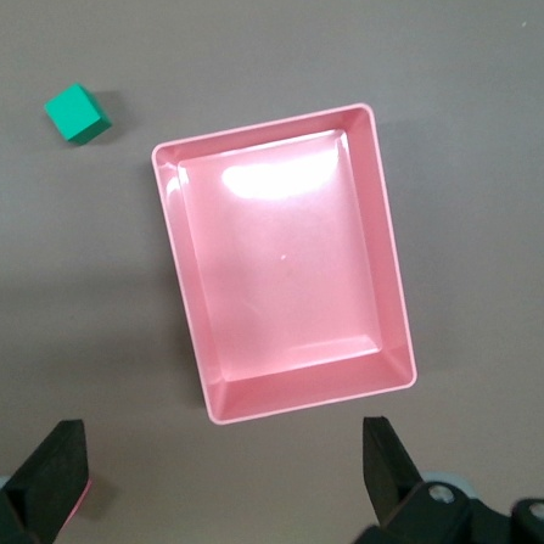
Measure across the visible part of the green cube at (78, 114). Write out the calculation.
True span ≈ 5.7 cm
Edge pixels: (57, 128), (98, 101)
Span in the image = √((98 − 57)² + (128 − 101)²) = 49 px
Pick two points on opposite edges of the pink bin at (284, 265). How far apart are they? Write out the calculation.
True span ≈ 24.9 cm
Edge pixels: (180, 286), (394, 243)
Span in the image = √((394 − 180)² + (286 − 243)²) = 218 px
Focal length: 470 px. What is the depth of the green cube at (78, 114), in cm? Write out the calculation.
Depth = focal length × true span ÷ span in the image = 470 × 5.7 ÷ 49 = 54.7 cm
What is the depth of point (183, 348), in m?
0.63
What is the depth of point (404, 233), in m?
0.61
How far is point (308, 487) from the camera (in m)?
0.66
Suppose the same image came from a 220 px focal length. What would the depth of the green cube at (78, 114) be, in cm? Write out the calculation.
Depth = focal length × true span ÷ span in the image = 220 × 5.7 ÷ 49 = 25.6 cm
